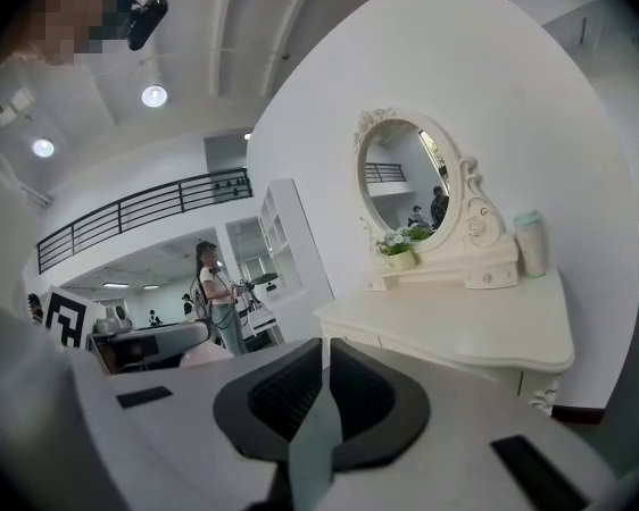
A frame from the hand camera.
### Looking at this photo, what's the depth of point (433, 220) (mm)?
Estimated at 632 mm.

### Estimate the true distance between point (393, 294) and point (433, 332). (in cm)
My estimate is 36.3 cm.

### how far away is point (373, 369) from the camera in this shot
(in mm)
I'd estimate 66 mm.

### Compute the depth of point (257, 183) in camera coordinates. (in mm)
Close to 3040 mm.

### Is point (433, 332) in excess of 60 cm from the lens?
no

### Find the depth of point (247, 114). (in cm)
Close to 393.0 cm.

